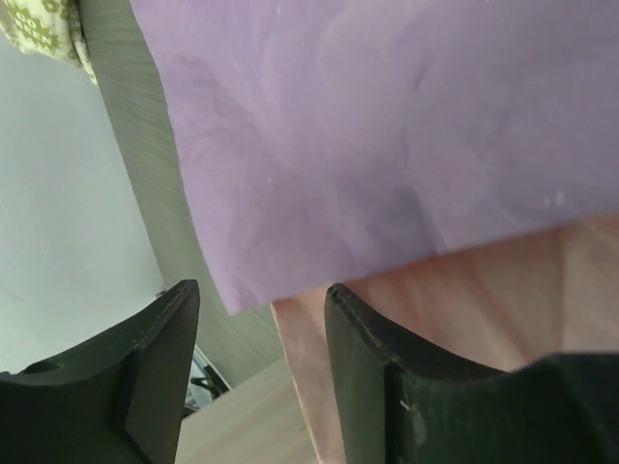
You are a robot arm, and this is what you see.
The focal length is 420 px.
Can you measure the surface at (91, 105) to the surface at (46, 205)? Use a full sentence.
The distance from the surface at (91, 105) to the surface at (46, 205) is 6.6 inches.
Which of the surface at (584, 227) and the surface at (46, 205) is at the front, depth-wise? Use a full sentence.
Depth-wise, of the surface at (584, 227) and the surface at (46, 205), the nearer is the surface at (584, 227).
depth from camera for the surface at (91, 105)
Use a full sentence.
Along the camera's viewing axis, the surface at (91, 105) is 23.6 inches out.
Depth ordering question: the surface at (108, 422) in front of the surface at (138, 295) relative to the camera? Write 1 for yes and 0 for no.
1
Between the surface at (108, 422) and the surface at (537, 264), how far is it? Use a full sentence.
A string stretched from the surface at (537, 264) to the surface at (108, 422) would measure 4.7 inches.
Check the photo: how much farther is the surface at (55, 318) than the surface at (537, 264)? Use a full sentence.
Compared with the surface at (537, 264), the surface at (55, 318) is farther from the lens by 21.7 inches.
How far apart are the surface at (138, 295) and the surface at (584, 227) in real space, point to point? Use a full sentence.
The distance from the surface at (138, 295) to the surface at (584, 227) is 30.4 inches.
